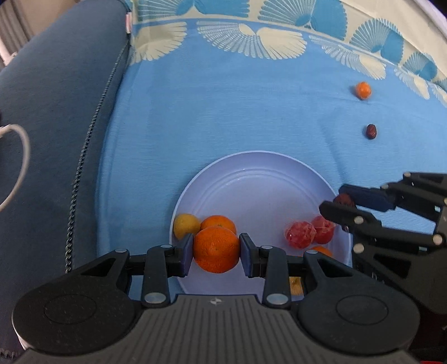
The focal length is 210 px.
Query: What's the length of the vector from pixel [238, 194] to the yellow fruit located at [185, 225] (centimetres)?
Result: ~7.3 centimetres
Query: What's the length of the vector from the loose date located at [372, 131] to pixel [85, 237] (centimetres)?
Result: ~45.2 centimetres
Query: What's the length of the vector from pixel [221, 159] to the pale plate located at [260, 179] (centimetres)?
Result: ~5.1 centimetres
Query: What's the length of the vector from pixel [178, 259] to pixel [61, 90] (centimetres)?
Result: ~23.1 centimetres
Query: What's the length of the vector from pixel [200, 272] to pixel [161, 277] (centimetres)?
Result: ~13.4 centimetres
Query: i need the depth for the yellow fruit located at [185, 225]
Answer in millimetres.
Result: 192 millimetres from the camera.
